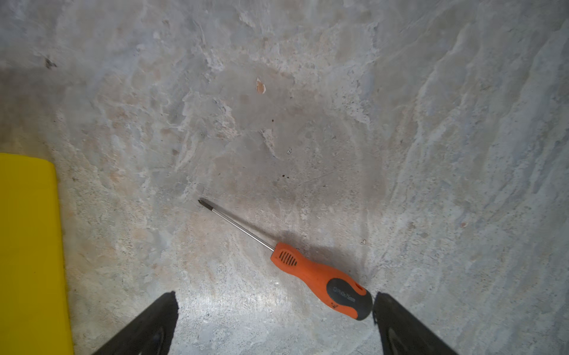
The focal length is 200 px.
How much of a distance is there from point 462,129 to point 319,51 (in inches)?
5.11

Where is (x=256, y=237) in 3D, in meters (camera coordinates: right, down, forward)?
(-0.016, 0.038, 0.162)

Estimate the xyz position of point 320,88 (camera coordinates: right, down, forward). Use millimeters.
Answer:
(36, -75, 162)

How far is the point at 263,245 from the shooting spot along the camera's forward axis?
169mm

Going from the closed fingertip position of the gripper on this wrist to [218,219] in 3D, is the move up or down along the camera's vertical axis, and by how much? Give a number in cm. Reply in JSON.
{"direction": "up", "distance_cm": 2.5}

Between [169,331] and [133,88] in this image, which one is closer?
[169,331]

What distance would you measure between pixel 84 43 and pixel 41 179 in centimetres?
10.8

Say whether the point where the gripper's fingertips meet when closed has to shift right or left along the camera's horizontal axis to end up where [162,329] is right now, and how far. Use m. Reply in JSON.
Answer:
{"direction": "left", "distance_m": 0.045}

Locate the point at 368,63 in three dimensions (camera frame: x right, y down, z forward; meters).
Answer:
(0.075, -0.093, 0.160)

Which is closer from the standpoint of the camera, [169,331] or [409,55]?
[169,331]

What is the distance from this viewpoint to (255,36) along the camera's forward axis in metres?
0.161

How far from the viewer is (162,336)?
0.081m

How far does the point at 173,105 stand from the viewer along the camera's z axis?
0.541 feet

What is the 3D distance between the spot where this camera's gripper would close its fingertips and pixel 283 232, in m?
0.076

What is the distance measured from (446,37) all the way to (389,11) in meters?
0.049

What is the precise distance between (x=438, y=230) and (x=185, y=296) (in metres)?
0.219

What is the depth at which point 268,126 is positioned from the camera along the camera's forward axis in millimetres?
164

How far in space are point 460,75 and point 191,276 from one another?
270mm

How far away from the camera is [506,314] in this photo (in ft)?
0.547

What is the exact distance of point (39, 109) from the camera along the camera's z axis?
6.57 inches

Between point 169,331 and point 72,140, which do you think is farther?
point 72,140

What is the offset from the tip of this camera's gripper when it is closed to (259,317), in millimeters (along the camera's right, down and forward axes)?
(-13, 54, 78)

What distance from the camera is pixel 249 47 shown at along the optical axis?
6.37 inches

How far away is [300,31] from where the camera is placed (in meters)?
0.160

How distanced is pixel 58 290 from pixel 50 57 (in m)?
0.181
